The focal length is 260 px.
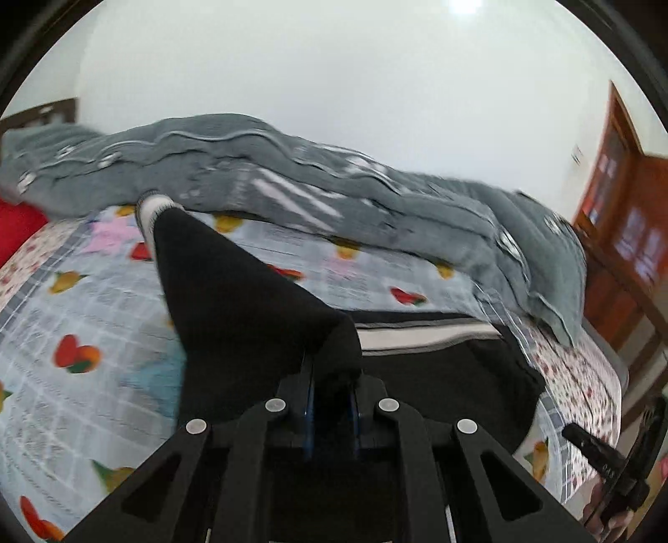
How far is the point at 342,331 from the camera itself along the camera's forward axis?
0.414 ft

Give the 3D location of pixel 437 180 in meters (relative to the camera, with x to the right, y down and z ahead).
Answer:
(0.338, -0.342, 0.704)

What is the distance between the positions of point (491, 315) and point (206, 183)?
680mm

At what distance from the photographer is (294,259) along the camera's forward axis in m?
0.461

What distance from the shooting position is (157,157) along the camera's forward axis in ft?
1.359

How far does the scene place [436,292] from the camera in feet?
1.702

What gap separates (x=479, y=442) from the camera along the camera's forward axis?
0.057 metres

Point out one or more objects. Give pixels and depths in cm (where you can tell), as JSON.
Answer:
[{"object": "patterned bedsheet", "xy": [75, 300]}, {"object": "pale cuff", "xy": [152, 209]}, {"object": "grey quilt", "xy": [292, 167], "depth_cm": 45.8}, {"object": "wooden door", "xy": [618, 200]}, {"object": "black pants", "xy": [234, 300]}]

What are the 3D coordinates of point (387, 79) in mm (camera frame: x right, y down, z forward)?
(174, -634, 566)

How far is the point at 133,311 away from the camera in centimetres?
26.0

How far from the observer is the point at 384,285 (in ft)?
1.585

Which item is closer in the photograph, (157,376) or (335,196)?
(157,376)

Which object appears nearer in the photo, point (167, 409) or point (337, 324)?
point (337, 324)

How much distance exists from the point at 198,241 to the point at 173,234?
0.023 metres

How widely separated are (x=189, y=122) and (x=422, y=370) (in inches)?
25.57

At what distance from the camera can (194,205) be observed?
453 mm

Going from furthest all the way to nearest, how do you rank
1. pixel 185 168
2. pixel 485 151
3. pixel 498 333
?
1. pixel 485 151
2. pixel 185 168
3. pixel 498 333

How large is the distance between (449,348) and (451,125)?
2.472 ft
